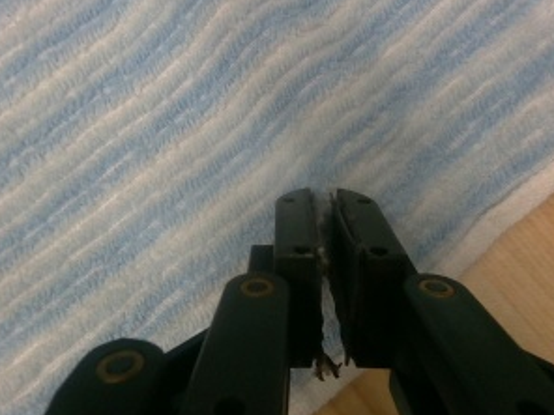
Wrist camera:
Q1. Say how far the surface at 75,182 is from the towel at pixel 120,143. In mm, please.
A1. 17 millimeters

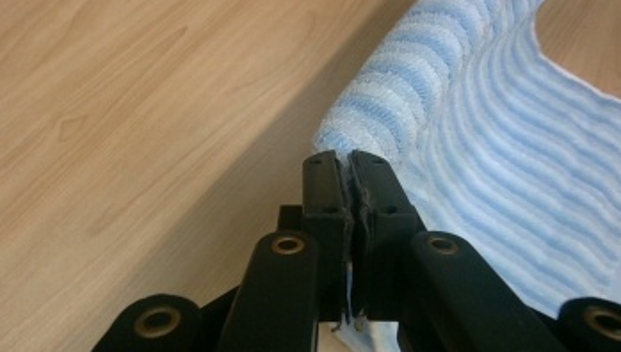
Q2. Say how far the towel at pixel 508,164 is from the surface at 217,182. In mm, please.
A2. 196 millimeters

